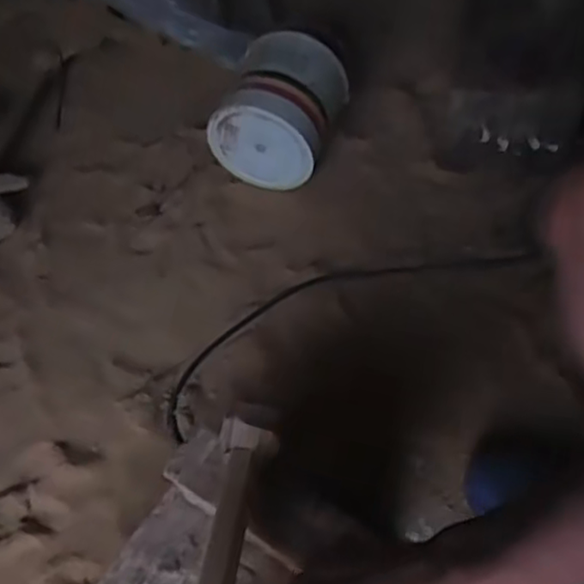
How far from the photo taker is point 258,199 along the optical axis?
1.067 m

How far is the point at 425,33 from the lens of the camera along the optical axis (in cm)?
106.0

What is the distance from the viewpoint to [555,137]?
0.984 m

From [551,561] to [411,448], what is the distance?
468 mm

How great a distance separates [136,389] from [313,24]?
2.253ft

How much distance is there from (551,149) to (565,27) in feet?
0.588

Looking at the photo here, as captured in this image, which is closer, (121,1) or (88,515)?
(88,515)

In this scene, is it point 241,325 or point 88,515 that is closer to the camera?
point 88,515

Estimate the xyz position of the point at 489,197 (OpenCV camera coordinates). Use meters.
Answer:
(0.310, -0.147, 1.023)

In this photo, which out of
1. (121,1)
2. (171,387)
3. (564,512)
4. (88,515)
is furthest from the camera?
(121,1)

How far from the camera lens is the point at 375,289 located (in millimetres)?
959

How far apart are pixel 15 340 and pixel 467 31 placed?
0.828 metres

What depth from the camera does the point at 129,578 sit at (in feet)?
1.912

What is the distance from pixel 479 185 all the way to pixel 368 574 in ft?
2.609

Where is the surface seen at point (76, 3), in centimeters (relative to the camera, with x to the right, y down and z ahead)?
(-38.8, -51.8, 118.0)

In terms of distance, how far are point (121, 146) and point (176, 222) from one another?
9.14 inches

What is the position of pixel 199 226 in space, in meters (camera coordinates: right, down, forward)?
(-0.143, -0.102, 1.018)

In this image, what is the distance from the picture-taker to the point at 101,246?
1018 mm

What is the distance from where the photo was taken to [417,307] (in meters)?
0.934

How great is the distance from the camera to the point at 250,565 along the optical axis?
583mm

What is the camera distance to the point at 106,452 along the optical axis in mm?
829

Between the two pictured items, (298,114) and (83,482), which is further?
(298,114)

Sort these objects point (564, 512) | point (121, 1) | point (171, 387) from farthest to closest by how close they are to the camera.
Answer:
point (121, 1)
point (171, 387)
point (564, 512)
